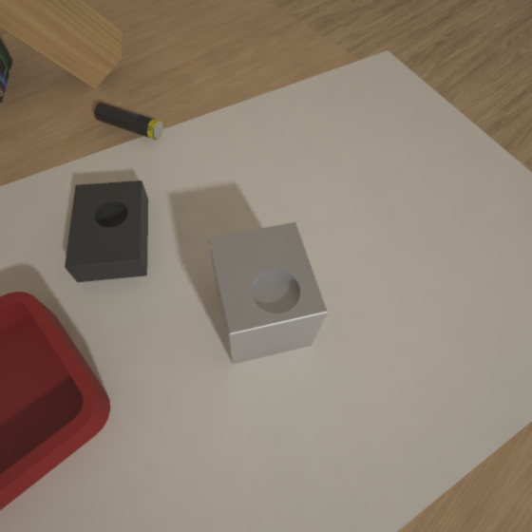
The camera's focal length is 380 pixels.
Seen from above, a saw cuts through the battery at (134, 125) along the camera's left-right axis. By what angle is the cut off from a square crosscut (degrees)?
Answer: 73 deg
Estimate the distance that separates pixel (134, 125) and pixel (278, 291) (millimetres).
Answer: 236 mm
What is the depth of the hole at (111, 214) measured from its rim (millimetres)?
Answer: 14 mm
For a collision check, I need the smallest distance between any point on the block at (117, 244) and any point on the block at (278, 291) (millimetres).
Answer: 54 mm
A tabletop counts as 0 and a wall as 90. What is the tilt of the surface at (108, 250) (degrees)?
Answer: 0 deg
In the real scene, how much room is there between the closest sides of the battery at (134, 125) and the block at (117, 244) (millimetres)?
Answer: 68 mm
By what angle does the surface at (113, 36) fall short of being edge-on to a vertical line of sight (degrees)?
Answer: 42 deg
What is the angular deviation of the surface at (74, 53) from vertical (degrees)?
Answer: 0 deg
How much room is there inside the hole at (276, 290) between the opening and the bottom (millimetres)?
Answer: 8 mm
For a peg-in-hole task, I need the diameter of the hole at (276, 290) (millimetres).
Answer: 30 mm
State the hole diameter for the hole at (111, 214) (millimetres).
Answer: 25 mm
